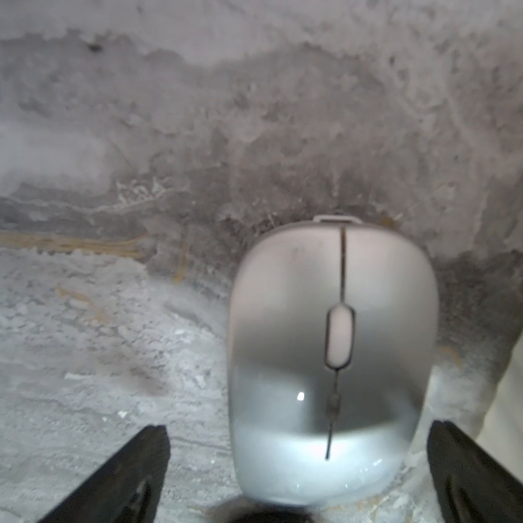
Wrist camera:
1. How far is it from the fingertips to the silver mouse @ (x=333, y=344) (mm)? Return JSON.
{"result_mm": 42}
